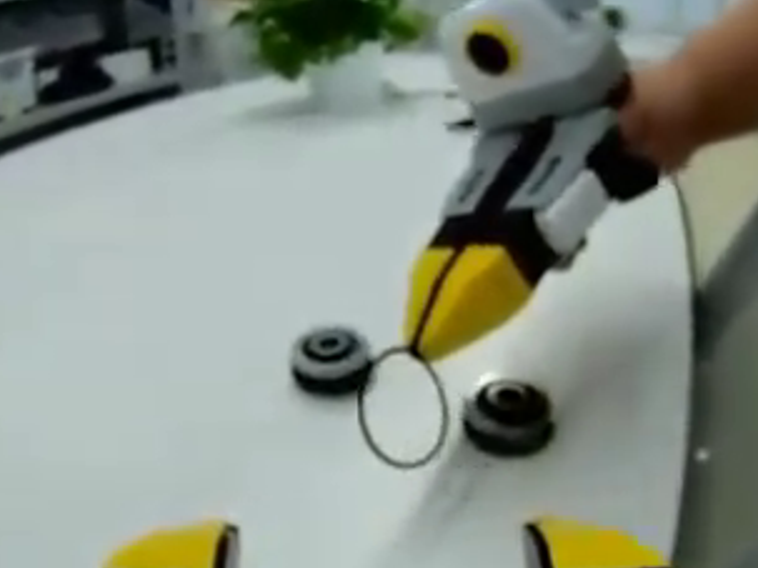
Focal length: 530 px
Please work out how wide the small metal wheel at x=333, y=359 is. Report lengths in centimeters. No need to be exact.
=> About 4 cm
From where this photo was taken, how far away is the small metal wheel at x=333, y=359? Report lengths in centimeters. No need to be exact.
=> About 27 cm
